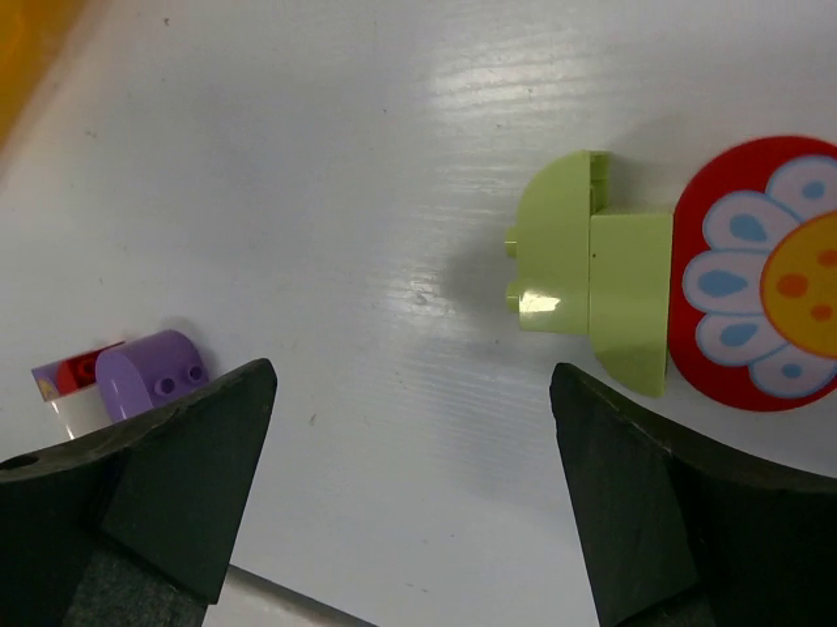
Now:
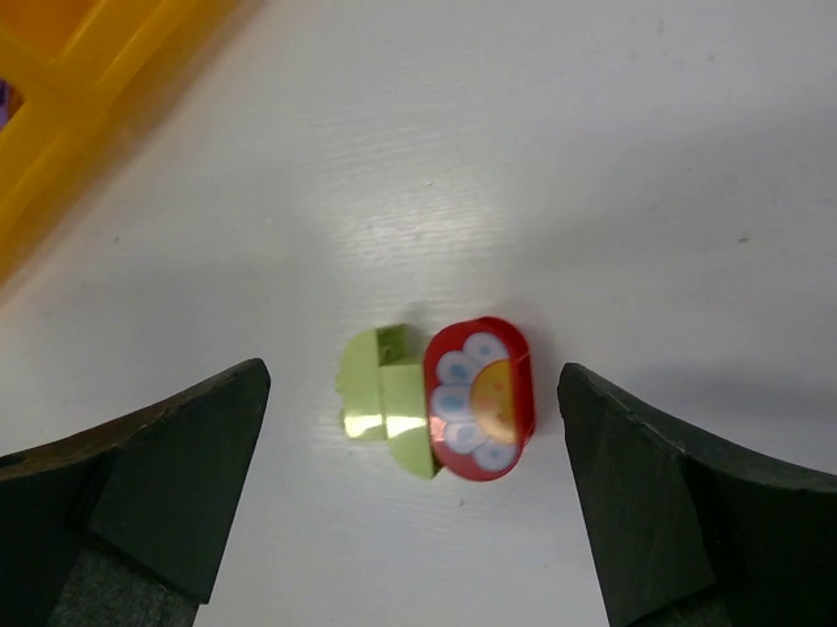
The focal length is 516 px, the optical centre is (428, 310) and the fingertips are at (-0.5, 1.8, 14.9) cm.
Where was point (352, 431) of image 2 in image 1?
[529, 318]
